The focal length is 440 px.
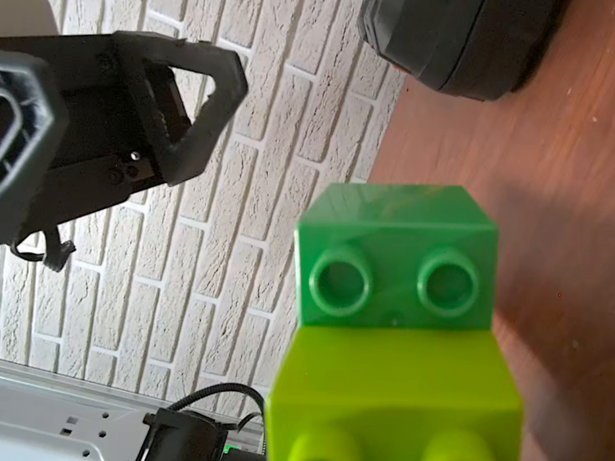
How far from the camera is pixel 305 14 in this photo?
1.970 ft

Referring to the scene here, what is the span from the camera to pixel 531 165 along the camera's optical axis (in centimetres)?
16.2

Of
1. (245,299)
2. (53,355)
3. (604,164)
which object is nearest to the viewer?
(604,164)

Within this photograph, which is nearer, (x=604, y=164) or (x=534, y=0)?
(x=604, y=164)

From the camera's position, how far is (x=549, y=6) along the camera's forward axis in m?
0.166

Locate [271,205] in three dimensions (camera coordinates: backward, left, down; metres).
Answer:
(-0.693, 0.047, -0.035)

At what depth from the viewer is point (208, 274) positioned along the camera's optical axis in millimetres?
740

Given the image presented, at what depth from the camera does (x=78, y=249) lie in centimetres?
73.6

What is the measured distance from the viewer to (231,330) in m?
0.771

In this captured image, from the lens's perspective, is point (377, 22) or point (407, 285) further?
point (377, 22)

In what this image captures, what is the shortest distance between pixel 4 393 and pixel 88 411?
72 mm

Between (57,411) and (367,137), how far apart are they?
0.466 m

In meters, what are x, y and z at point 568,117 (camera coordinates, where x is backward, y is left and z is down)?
(-0.144, -0.094, -0.038)

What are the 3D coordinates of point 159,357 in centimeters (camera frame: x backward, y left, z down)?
(-79.9, 23.4, 19.6)

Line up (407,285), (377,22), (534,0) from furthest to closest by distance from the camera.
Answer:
(377,22) → (534,0) → (407,285)

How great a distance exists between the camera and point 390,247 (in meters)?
0.086

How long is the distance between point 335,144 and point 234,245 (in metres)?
0.214

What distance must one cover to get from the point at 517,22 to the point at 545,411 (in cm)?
14.0

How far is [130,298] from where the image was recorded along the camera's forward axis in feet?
2.499

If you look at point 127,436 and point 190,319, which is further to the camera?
point 190,319

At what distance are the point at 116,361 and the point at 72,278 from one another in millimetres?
149

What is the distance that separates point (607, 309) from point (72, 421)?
513mm

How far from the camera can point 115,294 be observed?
0.762 metres
